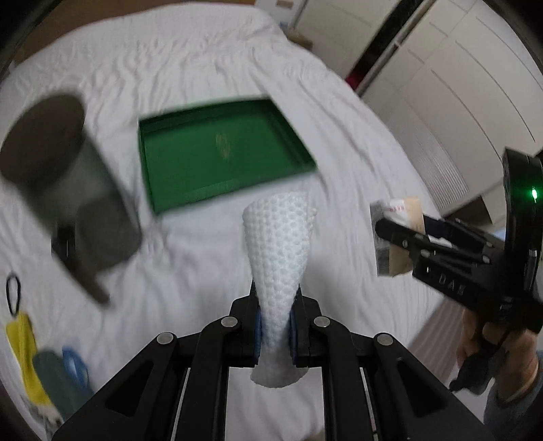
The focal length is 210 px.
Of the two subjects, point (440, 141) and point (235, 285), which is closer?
point (235, 285)

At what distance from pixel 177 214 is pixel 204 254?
75mm

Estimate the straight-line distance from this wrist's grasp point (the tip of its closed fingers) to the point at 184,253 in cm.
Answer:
19.4

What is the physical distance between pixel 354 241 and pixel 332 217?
0.064 metres

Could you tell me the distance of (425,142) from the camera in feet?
2.946

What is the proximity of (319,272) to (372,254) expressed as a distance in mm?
132

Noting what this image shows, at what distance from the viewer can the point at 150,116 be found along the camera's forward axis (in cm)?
30.7

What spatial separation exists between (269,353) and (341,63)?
5.367 ft

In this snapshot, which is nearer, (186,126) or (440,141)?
(186,126)

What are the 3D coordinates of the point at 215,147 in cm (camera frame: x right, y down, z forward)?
(-10.6, -15.0, 35.7)

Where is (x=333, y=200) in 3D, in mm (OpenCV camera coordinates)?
(120, -54, 393)

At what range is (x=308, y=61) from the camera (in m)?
0.636

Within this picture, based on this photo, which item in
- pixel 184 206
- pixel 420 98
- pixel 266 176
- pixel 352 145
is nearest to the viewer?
pixel 184 206

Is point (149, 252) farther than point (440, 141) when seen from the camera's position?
No

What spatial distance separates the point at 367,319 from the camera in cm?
33.3

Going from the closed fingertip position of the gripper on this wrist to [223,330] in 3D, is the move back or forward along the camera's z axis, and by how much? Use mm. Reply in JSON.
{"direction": "back", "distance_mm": 59}

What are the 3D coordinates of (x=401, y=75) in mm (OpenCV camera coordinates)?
(763, -894, 792)

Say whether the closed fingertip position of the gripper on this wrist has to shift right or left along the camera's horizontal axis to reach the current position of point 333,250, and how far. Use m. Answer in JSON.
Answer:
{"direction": "right", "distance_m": 0.109}

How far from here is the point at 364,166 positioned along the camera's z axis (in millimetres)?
468

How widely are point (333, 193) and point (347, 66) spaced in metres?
1.292

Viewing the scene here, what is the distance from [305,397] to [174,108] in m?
0.604

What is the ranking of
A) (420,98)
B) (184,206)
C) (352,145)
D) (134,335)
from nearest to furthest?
(134,335), (184,206), (352,145), (420,98)

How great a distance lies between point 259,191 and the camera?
1.132 feet

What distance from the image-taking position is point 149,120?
1.006 ft

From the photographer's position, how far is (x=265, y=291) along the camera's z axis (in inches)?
3.85

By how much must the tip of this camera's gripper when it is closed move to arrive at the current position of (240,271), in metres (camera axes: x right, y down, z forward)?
(-0.046, 0.030, 0.166)

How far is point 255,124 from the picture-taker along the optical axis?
40.8cm
